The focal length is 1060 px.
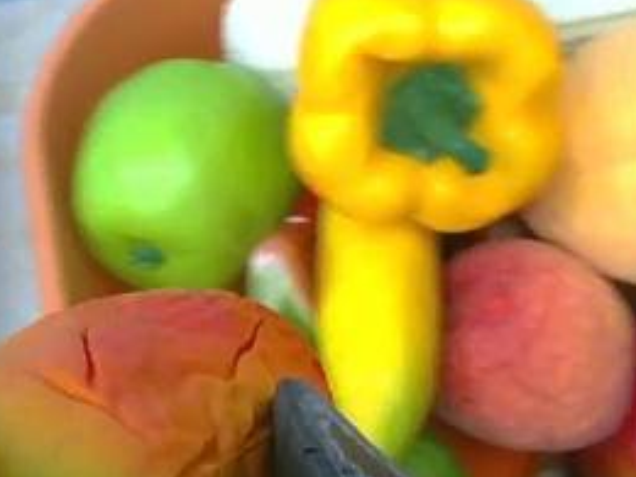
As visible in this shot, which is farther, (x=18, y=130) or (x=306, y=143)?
(x=18, y=130)

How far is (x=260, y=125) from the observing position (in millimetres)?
353

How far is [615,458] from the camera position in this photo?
34.3 cm

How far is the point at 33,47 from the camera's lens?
64.6 centimetres

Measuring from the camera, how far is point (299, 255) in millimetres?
316

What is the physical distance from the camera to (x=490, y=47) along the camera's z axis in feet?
0.909

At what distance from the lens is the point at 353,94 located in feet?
0.927

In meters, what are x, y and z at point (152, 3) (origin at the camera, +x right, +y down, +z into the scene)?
(-0.064, -0.089, 0.399)

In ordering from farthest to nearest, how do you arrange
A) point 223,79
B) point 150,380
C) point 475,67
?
point 223,79 > point 475,67 > point 150,380

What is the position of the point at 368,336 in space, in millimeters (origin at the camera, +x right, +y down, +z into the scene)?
(12, 27, 296)

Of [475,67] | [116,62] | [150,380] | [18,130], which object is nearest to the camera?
[150,380]

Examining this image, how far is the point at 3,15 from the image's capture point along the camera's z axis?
672 mm

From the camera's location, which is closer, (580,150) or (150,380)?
(150,380)

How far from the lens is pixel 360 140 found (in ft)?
0.944

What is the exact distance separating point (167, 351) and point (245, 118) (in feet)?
0.729

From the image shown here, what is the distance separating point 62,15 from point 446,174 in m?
0.427

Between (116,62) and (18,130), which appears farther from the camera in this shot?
(18,130)

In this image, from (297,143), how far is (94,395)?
176 millimetres

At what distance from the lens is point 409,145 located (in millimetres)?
292

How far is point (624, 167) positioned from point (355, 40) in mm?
84

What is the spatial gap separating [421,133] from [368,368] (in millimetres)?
64

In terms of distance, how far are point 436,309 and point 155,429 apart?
0.191 metres

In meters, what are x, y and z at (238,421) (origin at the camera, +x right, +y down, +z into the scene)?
(-0.010, 0.023, 0.133)
